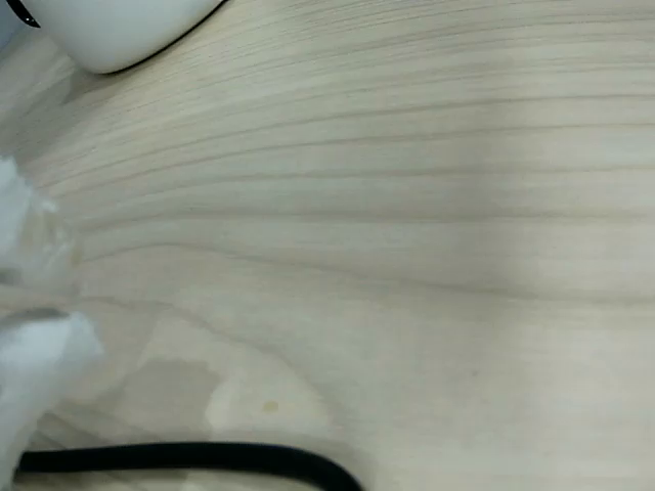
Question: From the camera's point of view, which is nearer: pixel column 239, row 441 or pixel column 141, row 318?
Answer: pixel column 239, row 441

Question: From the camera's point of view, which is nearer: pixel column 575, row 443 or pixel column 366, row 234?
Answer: pixel column 575, row 443

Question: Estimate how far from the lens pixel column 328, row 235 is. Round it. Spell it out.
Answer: ten centimetres

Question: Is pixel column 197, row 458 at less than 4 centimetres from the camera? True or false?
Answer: false

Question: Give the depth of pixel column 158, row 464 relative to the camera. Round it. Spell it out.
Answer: nine centimetres

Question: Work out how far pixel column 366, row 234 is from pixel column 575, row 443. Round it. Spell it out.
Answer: five centimetres

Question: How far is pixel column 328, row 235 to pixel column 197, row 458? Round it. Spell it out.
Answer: four centimetres

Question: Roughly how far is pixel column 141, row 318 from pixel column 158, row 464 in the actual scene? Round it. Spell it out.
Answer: three centimetres

